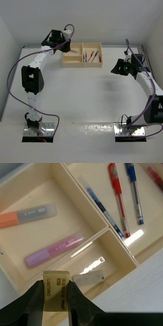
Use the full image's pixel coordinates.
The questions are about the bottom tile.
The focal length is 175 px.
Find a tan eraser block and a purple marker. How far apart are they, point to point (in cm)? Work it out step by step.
Tan eraser block: at (57, 296), depth: about 13.9 cm
Purple marker: at (54, 249), depth: about 31.0 cm
Offset in the image plane: about 5.2 cm
Depth offset = 31.0 - 13.9 = 17.1 cm
Total distance = sqrt(offset in the image plane^2 + depth offset^2) = sqrt(5.2^2 + 17.1^2) = 17.9 cm
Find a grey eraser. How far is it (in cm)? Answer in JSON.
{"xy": [87, 278], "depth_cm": 31.5}
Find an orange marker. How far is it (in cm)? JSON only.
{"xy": [23, 215], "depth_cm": 31.3}
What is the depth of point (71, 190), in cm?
29.6
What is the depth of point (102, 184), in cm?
33.2
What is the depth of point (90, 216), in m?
0.30
